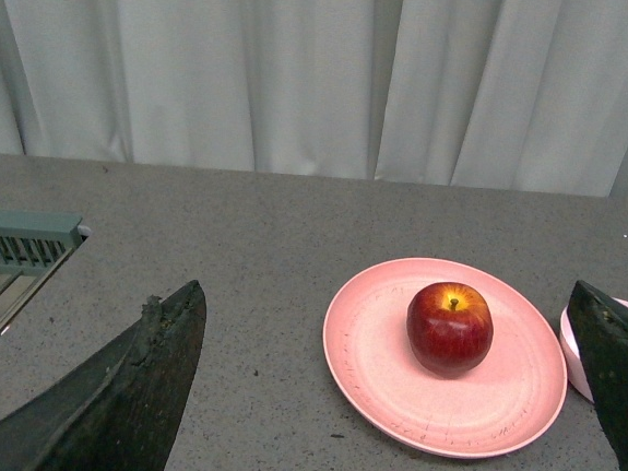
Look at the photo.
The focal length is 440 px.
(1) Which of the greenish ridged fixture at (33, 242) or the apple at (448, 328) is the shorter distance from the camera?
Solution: The apple
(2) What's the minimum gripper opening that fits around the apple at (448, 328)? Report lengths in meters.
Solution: 0.07 m
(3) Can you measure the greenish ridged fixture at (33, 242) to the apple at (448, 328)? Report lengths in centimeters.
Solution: 55 cm
